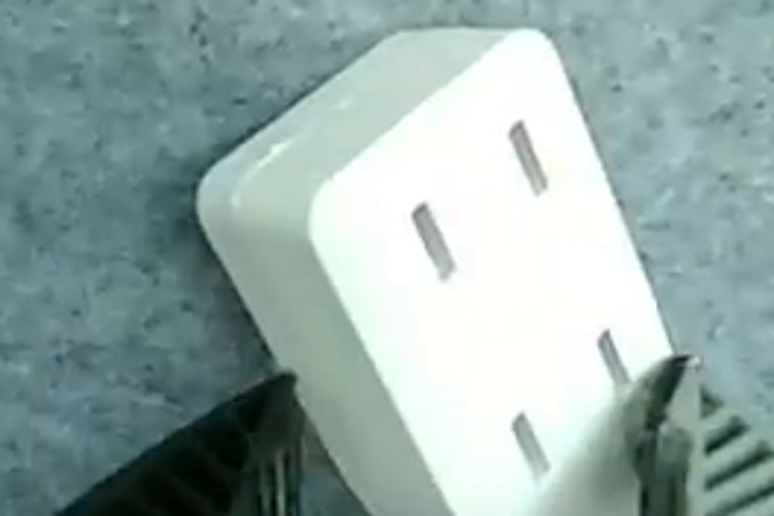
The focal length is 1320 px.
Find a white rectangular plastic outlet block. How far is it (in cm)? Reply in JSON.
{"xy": [417, 230], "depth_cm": 11.6}
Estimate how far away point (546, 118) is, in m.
0.12
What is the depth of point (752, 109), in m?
0.14
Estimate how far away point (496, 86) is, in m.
0.12
